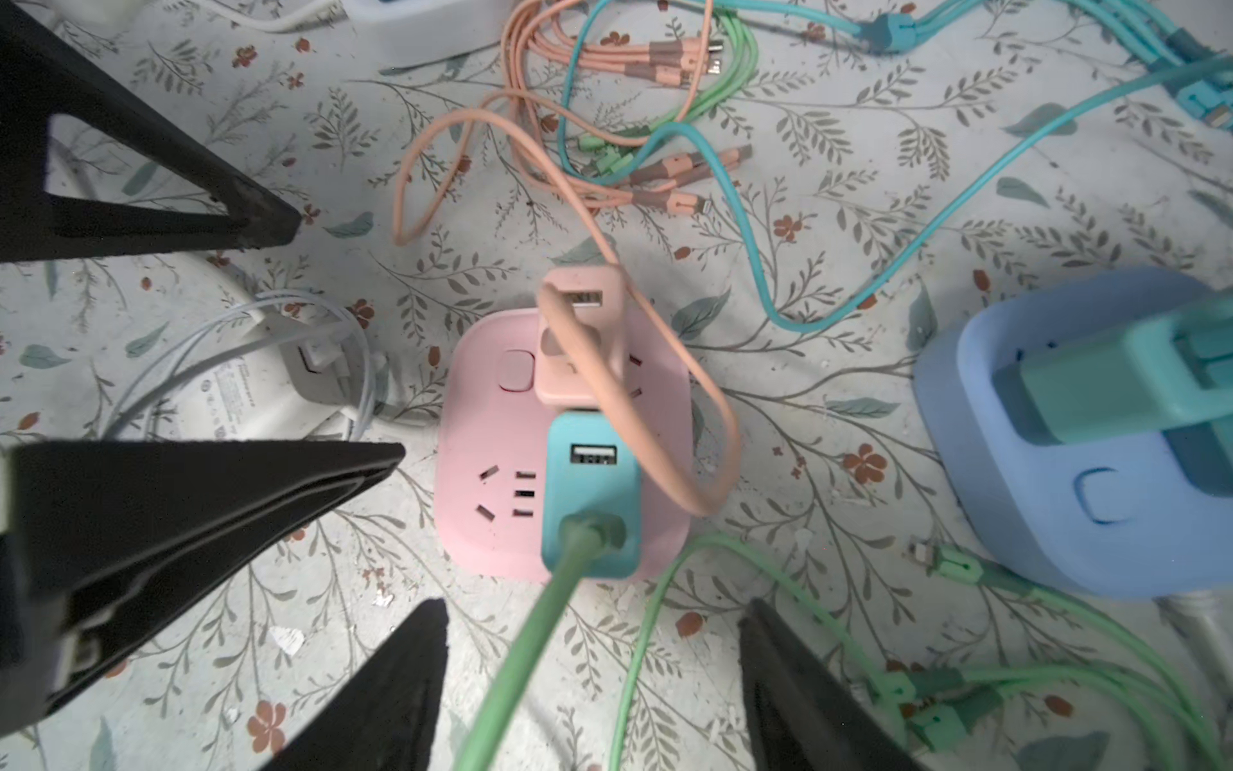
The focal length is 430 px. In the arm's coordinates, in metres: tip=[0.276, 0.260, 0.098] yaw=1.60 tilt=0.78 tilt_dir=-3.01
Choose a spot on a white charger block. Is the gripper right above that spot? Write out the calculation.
White charger block: at (231, 400)
Where the gripper would land: (612, 575)
Error right in the image ≈ -0.155 m
Error up in the image ≈ 0.067 m
Image right, in the arm's axes = (cos(yaw), sin(yaw)) = (cos(1.60), sin(1.60)) = (-0.029, 1.000)
Image up, in the arm's axes = (-sin(yaw), cos(yaw)) = (-1.000, -0.029)
Move = error right × image right + error up × image up = -0.155 × (-0.029, 1.000) + 0.067 × (-1.000, -0.029) = (-0.063, -0.157) m
Target = tip + move = (0.276, 0.260) + (-0.063, -0.157) = (0.213, 0.103) m
Distance to move = √((-0.063)² + (-0.157)²) = 0.169 m
Lined up (within 0.02 m)? 0.169 ≥ 0.02, so no
